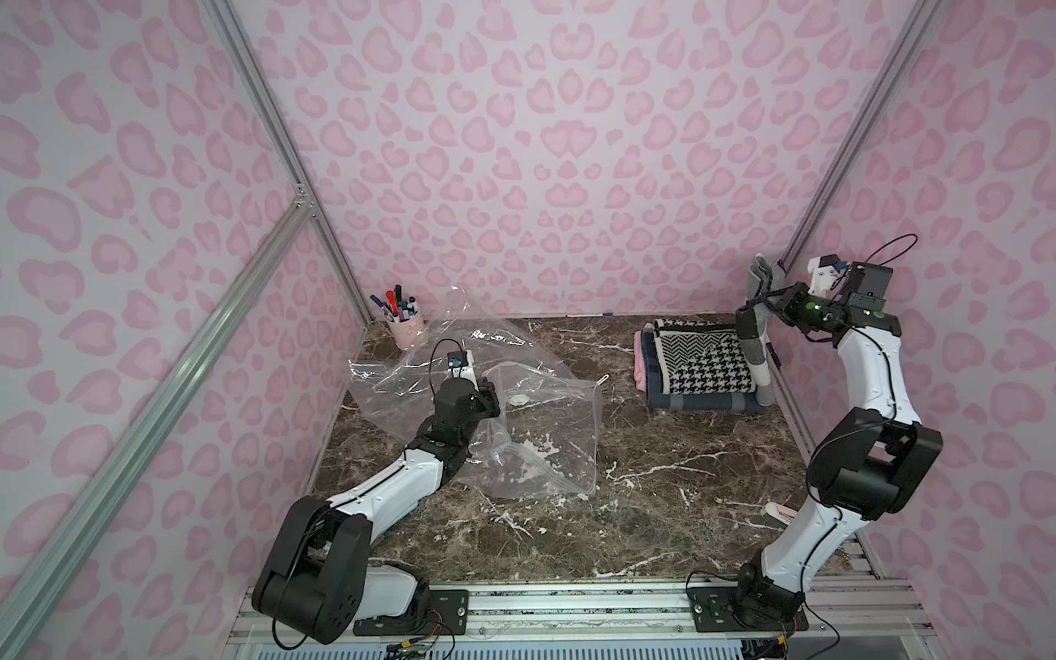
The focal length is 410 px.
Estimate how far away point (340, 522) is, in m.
0.465
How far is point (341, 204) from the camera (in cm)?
99.3
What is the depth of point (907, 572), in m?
0.784
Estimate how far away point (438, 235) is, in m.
1.066
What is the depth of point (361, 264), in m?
1.127
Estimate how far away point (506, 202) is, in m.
1.005
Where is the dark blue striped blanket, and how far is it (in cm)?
(654, 383), 102.3 cm
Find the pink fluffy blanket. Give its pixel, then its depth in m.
(639, 369), 1.071 m
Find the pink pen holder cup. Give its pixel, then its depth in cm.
(412, 334), 110.2 cm
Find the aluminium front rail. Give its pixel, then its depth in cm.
(851, 616), 74.4 cm
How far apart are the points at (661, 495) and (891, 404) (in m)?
0.485
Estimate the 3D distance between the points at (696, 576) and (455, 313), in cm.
83.8
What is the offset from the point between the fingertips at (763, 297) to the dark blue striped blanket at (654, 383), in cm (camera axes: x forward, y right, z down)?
14.4, -19.2, 19.6
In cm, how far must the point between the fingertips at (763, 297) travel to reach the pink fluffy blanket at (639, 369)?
33.5
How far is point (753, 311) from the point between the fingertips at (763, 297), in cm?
7.8
